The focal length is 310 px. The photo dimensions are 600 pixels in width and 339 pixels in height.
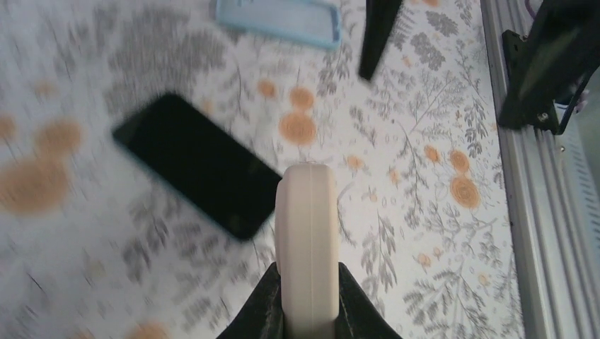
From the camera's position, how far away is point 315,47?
376 millimetres

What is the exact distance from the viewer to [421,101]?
392 millimetres

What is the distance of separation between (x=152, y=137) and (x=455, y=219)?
30.9 cm

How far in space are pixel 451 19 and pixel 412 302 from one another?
1.519 feet

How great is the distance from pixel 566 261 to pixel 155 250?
1.403 feet

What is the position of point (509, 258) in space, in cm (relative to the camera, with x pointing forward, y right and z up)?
(32.5, 22.3, -9.7)

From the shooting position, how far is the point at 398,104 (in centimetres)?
37.7

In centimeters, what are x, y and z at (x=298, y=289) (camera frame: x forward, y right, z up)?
(6.4, 0.0, -2.5)

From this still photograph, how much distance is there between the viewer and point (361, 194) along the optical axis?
304 millimetres

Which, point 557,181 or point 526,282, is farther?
point 557,181

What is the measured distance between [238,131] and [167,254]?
0.13 m

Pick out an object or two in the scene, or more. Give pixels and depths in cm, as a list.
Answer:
- black phone (198, 166): 25.8 cm
- flat cream-edged phone case (306, 226): 6.4 cm
- light blue case (279, 18): 37.8 cm
- metal rail (516, 176): 38.6 cm

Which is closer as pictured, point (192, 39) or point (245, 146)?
point (245, 146)

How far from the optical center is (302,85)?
34.2 cm

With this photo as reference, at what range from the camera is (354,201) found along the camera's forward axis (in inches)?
11.71

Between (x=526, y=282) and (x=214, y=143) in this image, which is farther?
(x=526, y=282)

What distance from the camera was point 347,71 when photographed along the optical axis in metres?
0.37

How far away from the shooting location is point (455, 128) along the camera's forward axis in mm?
389
